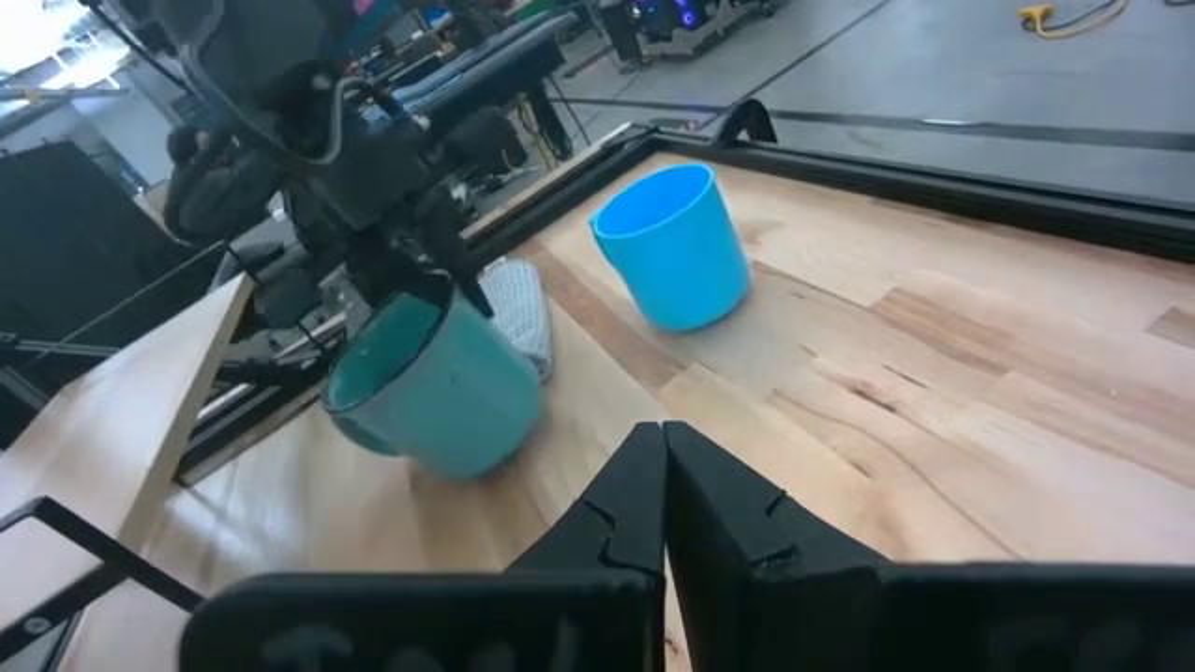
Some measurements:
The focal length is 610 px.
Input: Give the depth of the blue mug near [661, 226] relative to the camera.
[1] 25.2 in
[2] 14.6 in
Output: 2
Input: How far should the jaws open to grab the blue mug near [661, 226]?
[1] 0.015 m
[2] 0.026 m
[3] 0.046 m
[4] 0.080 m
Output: 4
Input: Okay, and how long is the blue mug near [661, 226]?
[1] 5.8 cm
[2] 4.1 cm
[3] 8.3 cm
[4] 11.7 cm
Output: 4
